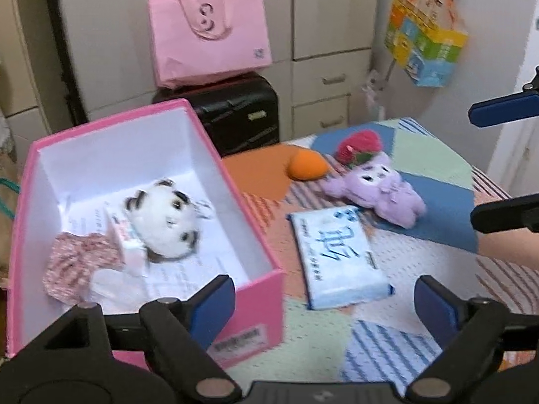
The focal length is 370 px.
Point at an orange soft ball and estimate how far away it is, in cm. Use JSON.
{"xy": [307, 165], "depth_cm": 46.9}
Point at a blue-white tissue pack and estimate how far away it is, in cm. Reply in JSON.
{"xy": [341, 259], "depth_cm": 36.9}
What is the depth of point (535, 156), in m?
1.020
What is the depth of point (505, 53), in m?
0.826
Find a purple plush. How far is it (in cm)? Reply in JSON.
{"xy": [378, 190], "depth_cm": 42.8}
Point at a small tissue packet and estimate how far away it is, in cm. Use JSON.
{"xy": [125, 239], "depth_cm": 32.7}
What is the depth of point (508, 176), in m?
1.068
